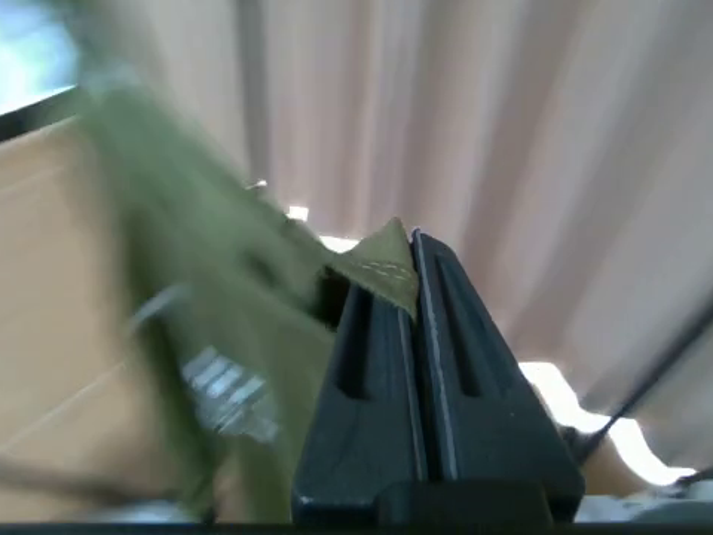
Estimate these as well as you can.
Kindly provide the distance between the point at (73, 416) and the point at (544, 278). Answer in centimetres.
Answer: 103.3 centimetres.
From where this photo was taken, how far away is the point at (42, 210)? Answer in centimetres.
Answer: 142.0 centimetres.
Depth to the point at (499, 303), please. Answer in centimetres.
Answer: 112.8 centimetres.
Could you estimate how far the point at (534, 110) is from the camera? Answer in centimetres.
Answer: 77.1 centimetres.
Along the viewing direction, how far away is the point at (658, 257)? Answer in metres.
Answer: 0.814 metres.
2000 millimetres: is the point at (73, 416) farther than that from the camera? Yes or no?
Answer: No.
